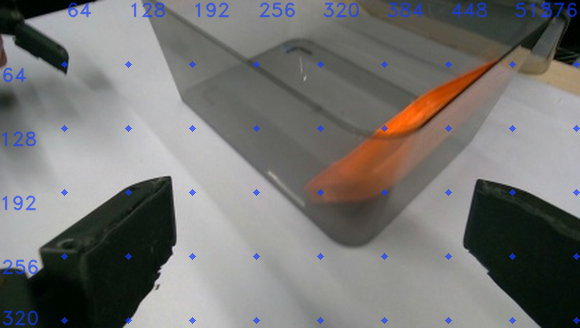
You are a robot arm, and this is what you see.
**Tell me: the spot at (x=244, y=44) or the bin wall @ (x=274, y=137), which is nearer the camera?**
The bin wall @ (x=274, y=137).

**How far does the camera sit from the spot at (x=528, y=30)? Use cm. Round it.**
About 20 cm.

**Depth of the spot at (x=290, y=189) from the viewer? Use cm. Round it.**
About 20 cm.

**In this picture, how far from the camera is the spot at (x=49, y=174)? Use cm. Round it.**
About 23 cm.

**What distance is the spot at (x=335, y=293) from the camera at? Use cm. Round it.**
About 17 cm.

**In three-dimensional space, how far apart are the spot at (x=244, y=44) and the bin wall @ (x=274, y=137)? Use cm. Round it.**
About 19 cm.

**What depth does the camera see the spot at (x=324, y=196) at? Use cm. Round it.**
About 16 cm.

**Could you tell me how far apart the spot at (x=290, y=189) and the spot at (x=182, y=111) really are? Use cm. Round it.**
About 14 cm.

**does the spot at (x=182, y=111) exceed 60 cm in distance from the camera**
Nope.

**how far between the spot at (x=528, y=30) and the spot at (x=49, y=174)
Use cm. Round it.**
About 36 cm.

